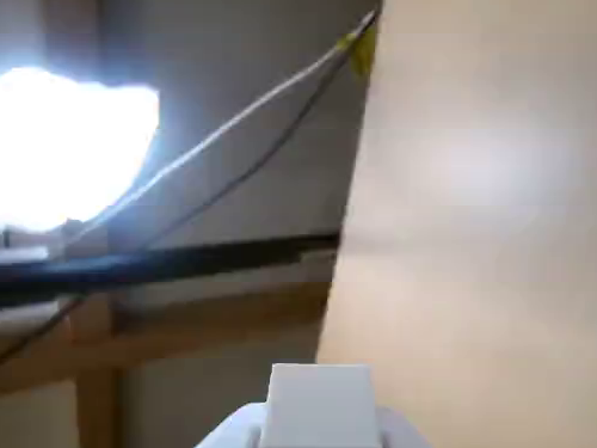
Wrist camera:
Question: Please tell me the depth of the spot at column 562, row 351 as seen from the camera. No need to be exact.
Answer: Around 33 centimeters.

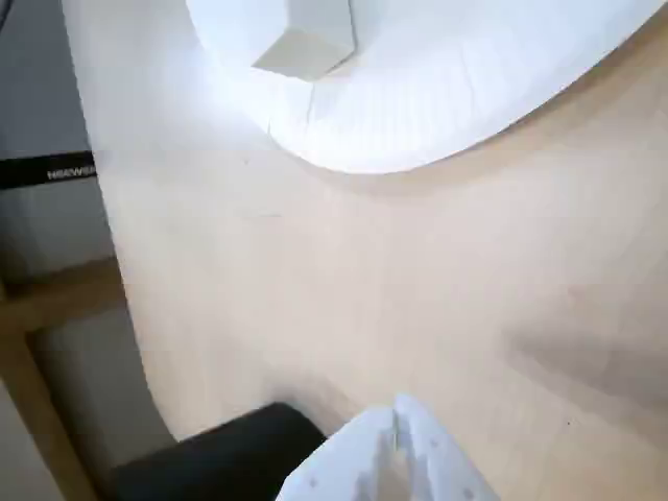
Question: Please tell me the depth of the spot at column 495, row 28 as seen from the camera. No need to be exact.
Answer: Around 13 centimeters.

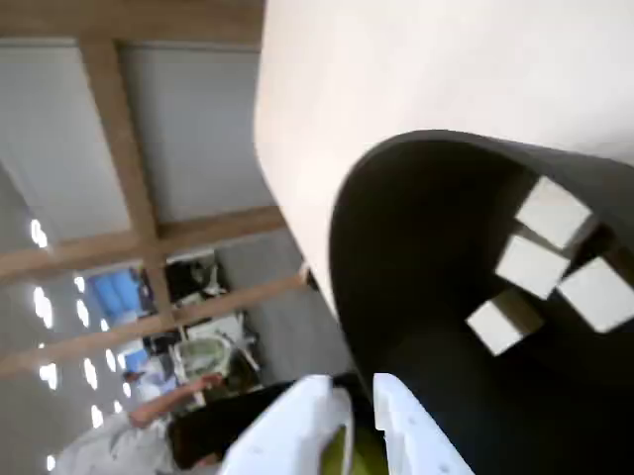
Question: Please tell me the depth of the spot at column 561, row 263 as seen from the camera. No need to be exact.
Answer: Around 19 centimeters.

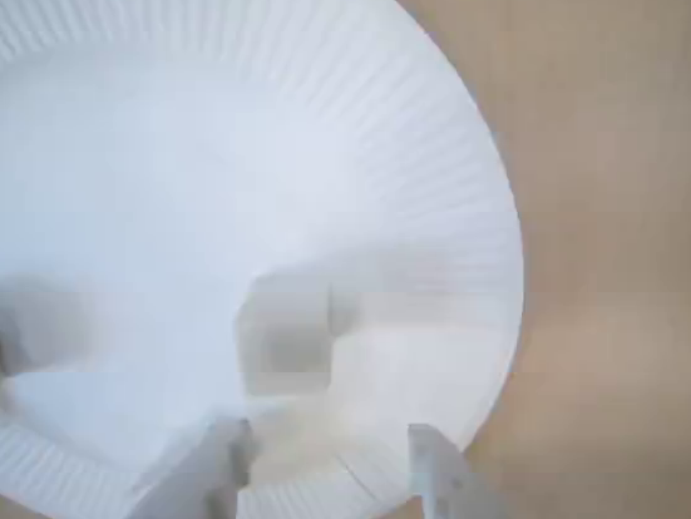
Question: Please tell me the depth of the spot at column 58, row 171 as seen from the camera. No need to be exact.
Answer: Around 14 centimeters.

